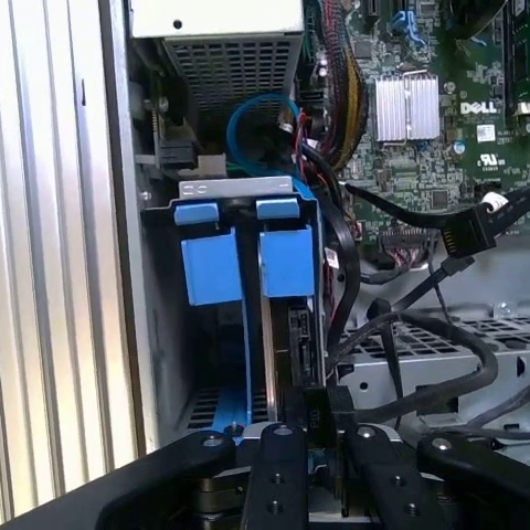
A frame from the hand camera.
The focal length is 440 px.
Query: Give me the width of the silver finned heatsink at column 405, row 98, please.
[A] 4 cm
[B] 7 cm
Result: [A] 4 cm
Query: the depth at the motherboard at column 486, row 149?
[A] 15 cm
[B] 31 cm
[C] 7 cm
[D] 4 cm
Result: [B] 31 cm
Query: Compute the depth of the silver finned heatsink at column 405, row 98 in camera coordinates.
[A] 30 cm
[B] 48 cm
[C] 18 cm
Result: [A] 30 cm
